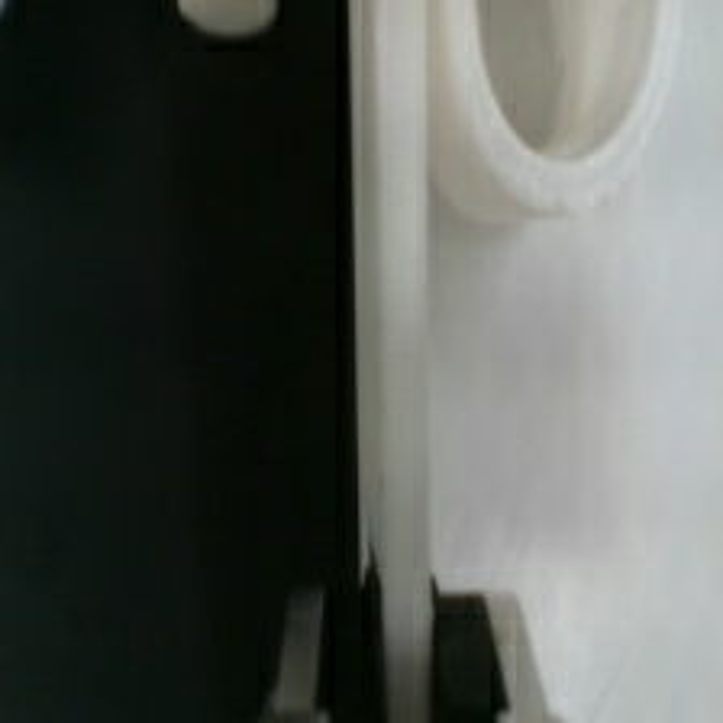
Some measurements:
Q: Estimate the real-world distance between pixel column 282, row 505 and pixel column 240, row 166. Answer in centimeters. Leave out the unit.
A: 5.0
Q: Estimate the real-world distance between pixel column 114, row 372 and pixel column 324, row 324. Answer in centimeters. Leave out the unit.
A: 5.3
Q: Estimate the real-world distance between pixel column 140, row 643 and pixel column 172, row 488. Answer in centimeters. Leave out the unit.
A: 2.4
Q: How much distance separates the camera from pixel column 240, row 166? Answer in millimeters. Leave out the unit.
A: 130
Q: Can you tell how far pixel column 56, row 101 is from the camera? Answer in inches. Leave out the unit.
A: 5.0
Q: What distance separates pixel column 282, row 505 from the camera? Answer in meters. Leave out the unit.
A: 0.133
